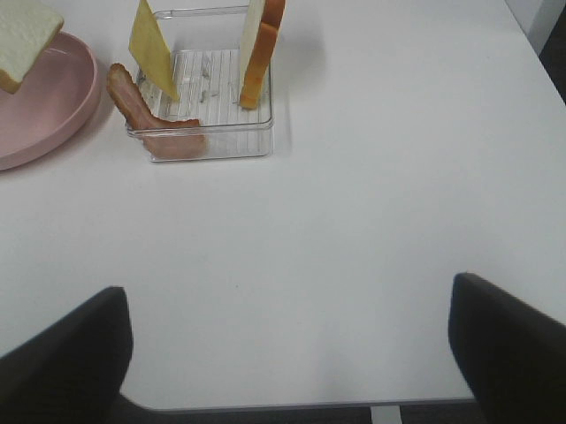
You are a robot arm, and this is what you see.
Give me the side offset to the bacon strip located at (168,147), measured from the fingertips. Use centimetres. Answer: 10.2 centimetres to the left
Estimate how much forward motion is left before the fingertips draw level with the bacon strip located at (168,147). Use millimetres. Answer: about 311 millimetres
